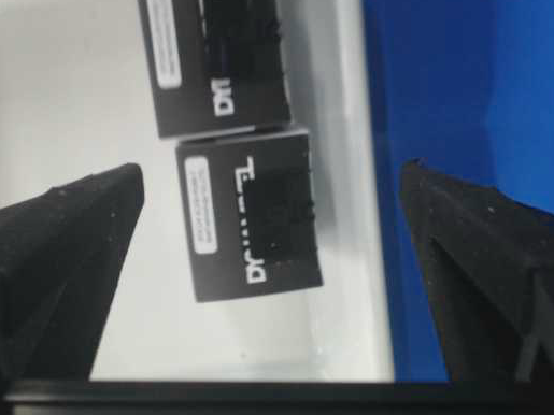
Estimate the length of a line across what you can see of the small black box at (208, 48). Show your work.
Real size ~ 4.5 cm
Endpoints: (149, 55), (278, 40)
Apparent size = sqrt((278 - 149)**2 + (55 - 40)**2) = 130 px
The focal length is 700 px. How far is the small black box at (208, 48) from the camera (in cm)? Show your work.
Depth = focal length * real size / apparent size = 700 * 4.5 / 130 = 24.2 cm
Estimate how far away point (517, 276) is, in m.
0.102
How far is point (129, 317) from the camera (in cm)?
30.5
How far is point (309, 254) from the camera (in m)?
0.252
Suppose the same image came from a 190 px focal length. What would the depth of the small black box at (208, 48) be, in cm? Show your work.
Depth = focal length * real size / apparent size = 190 * 4.5 / 130 = 6.6 cm
